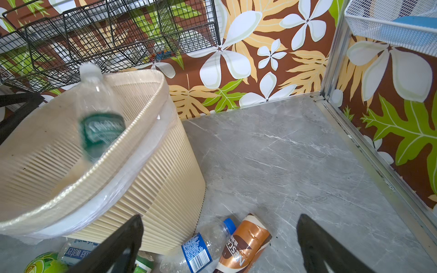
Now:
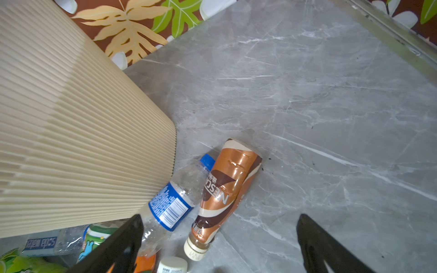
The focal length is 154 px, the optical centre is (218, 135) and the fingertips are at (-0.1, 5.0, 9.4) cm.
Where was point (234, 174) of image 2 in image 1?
[251, 244]
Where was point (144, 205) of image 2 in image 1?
[176, 246]
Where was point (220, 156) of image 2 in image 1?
[241, 224]
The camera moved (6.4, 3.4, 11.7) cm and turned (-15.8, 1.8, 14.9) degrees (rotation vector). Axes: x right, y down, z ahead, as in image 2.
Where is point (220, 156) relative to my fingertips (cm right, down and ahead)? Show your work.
Same point in image 1: (241, 224)
Lens distortion: small, but non-square pixels can throw off triangulation
Depth ~ 22.2 cm
Right of the camera ~ 0.4 cm
Down from the camera ~ 2.8 cm
Offset = (right, down, depth) - fingertips = (0.4, 2.8, 22.2) - (-0.1, 5.0, 9.4) = (0.5, -2.2, 12.8) cm
If I closed now, would that point be between the fingertips? no
